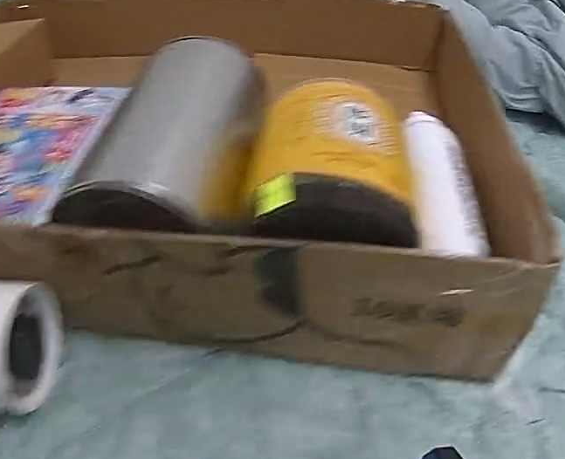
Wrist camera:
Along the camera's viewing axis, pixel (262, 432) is 212 mm out.
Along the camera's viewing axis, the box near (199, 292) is 218 mm out.
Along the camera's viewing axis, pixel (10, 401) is 197 mm out.
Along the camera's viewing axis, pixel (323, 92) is 262 mm out.
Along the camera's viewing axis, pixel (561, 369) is 243 mm out.
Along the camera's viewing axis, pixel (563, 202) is 326 mm out.
